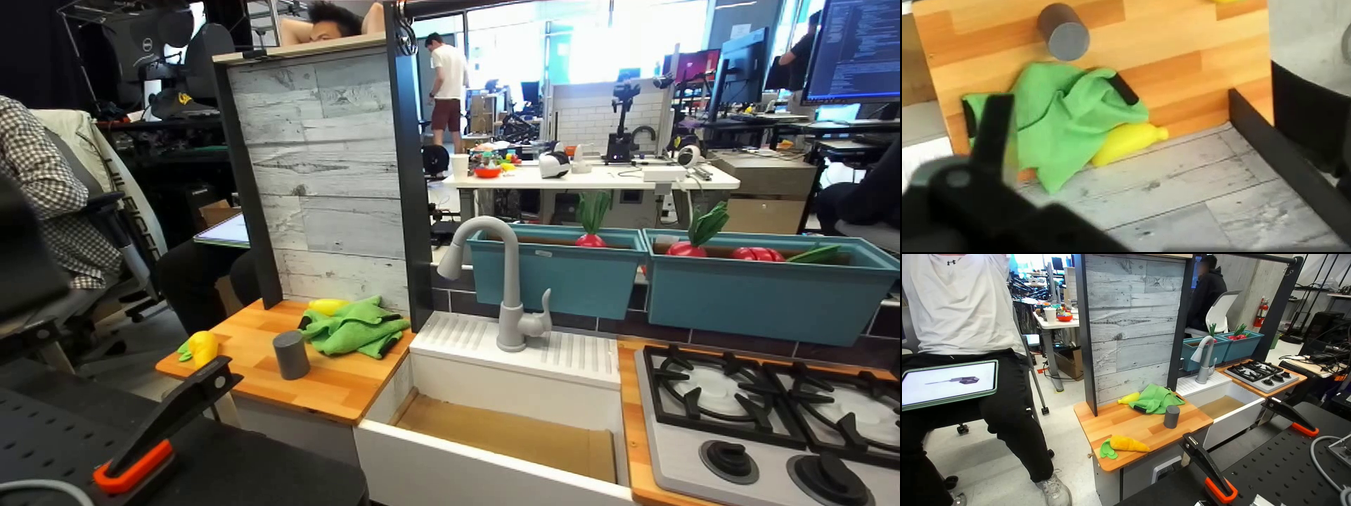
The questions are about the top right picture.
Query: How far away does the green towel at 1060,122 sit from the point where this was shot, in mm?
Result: About 687 millimetres.
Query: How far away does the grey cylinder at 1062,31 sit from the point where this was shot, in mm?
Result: About 619 millimetres.
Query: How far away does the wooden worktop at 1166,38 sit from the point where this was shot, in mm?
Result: About 715 millimetres.
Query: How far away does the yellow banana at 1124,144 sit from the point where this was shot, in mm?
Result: About 719 millimetres.
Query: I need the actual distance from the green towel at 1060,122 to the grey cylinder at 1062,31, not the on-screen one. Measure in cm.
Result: About 12.1 centimetres.
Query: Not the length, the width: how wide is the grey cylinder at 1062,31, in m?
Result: About 0.043 metres.
